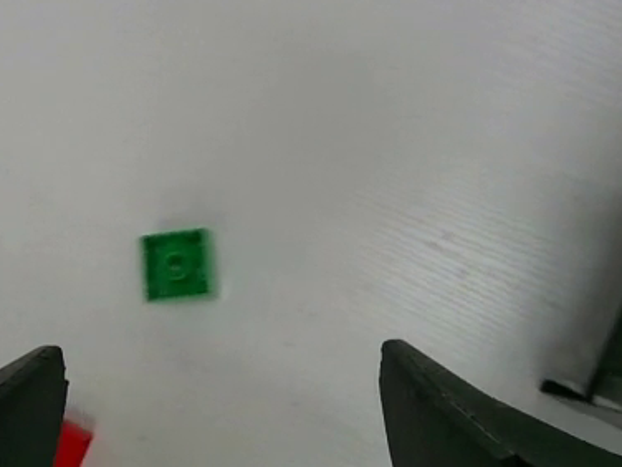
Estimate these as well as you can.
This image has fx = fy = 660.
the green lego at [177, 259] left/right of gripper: Left.
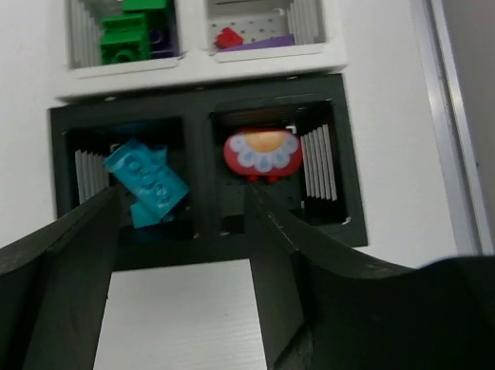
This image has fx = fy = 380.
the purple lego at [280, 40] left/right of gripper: Right.
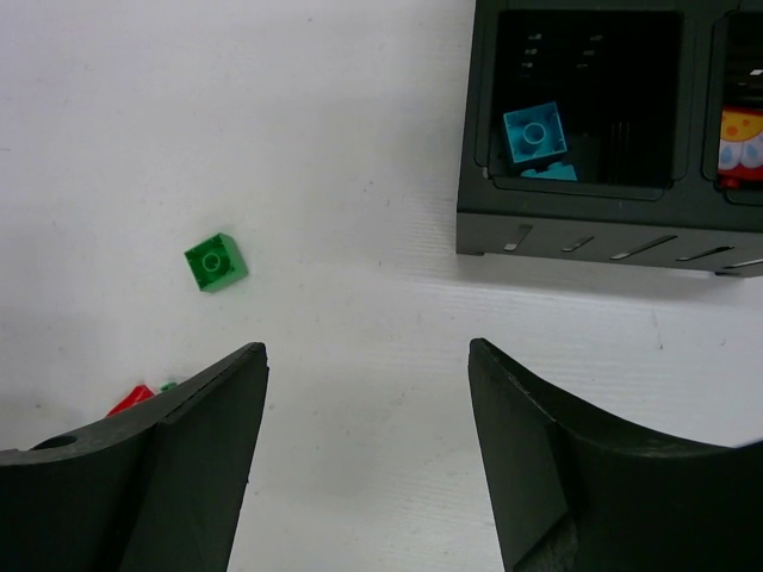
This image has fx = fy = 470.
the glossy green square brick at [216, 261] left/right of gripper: Left.
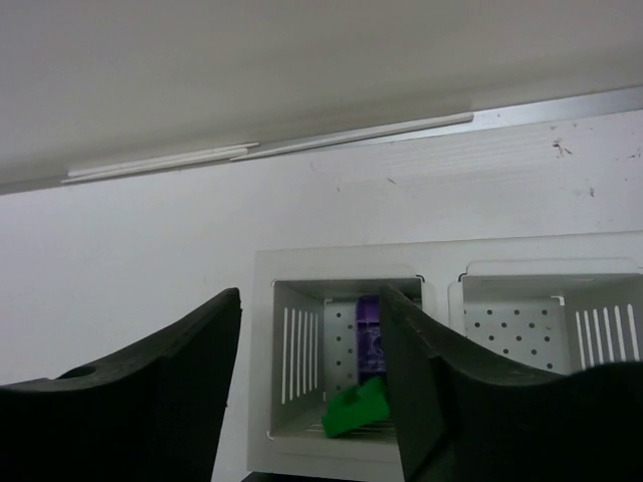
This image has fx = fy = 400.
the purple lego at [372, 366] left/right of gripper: Right.
